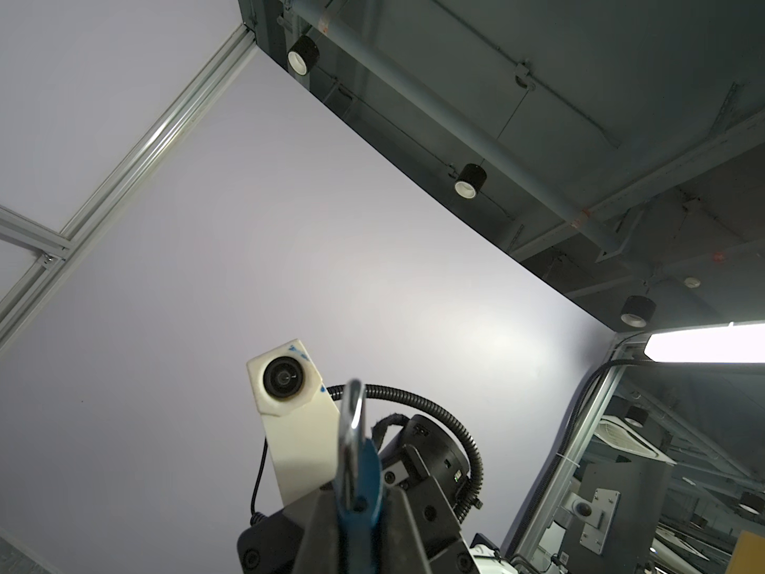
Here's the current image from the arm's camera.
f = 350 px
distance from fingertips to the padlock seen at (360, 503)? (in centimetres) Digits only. 1.4
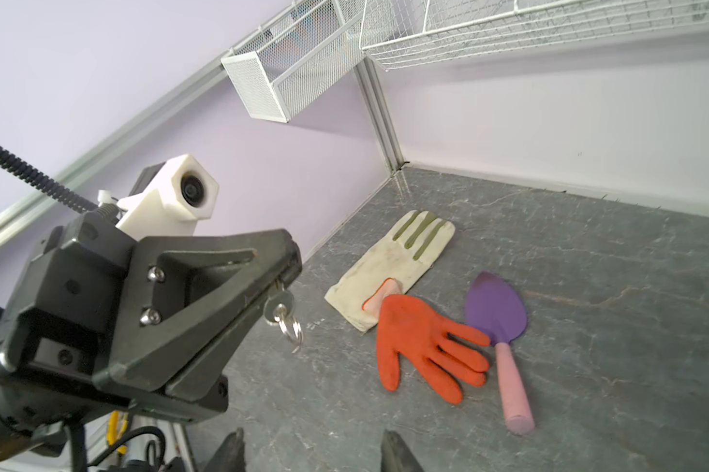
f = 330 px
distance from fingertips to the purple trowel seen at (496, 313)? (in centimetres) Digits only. 42.8
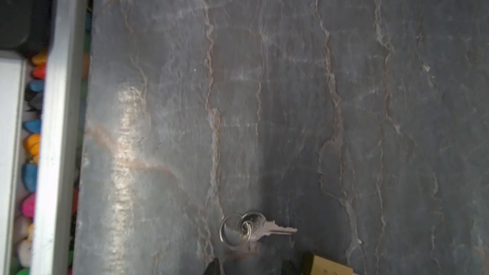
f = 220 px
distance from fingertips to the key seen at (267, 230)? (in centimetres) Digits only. 2.9
